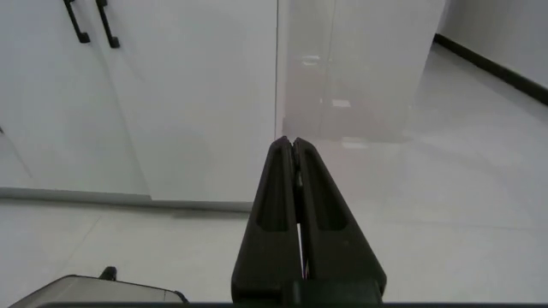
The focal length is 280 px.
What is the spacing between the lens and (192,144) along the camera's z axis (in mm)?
774

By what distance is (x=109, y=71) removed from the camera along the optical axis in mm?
668

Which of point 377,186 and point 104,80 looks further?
point 377,186

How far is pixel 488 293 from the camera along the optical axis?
30.37 inches

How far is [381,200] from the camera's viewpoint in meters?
1.03

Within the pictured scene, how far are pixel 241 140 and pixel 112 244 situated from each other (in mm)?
545

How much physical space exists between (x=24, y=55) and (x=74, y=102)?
142 millimetres

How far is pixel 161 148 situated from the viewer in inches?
31.12

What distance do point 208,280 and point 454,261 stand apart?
73.8cm

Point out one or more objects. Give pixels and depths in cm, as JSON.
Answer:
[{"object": "floor", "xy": [445, 213], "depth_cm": 98.8}]

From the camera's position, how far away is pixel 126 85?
26.93 inches

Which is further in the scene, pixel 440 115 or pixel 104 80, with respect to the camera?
pixel 440 115

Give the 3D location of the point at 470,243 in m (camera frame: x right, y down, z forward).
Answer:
(0.633, 0.278, 0.894)

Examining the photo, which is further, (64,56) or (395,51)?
(395,51)

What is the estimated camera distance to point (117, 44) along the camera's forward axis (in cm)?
61.4

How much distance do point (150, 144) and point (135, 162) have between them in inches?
4.64

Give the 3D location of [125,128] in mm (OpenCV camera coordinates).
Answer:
(-420, -80, 783)

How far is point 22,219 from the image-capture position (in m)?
0.96
